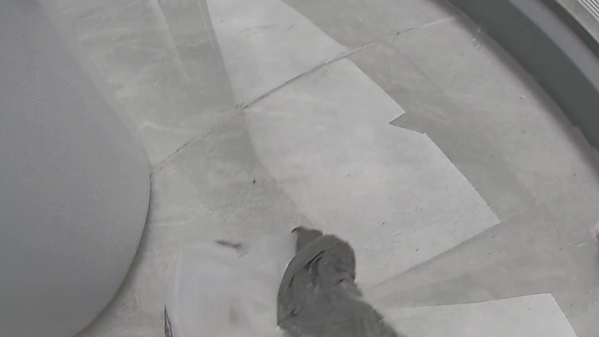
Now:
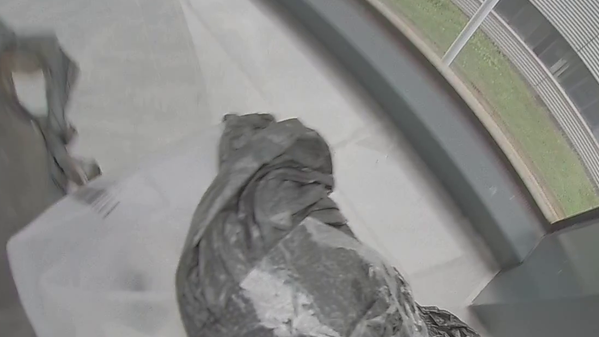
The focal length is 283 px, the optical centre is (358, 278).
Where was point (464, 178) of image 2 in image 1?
[574, 71]
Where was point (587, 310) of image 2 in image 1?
out of view
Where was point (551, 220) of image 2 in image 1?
out of view
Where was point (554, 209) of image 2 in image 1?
out of view
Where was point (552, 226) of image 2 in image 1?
out of view
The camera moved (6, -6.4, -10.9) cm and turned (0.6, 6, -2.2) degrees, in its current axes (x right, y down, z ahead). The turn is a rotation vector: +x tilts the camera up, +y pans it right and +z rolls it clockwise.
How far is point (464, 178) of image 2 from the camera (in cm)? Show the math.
In image 1: (574, 71)
Lens distortion: too large to triangulate
Depth by eye ~ 31.8 cm
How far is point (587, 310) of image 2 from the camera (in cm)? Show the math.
In image 1: out of view, so can't triangulate
Depth by eye ~ 19.2 cm
